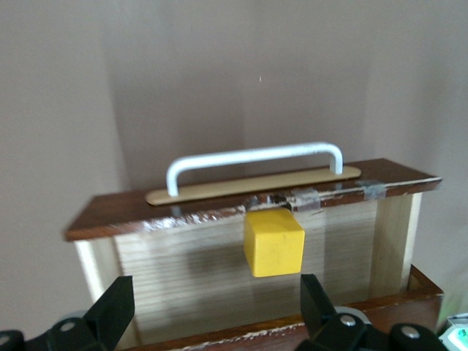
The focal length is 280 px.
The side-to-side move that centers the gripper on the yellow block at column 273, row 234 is 4.6 cm to the right.
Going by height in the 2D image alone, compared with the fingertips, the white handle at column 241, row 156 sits higher.
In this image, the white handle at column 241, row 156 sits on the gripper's right.
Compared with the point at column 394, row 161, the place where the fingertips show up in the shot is lower.
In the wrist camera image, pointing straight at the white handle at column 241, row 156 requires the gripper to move up.
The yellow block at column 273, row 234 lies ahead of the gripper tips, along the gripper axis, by 9.5 cm.
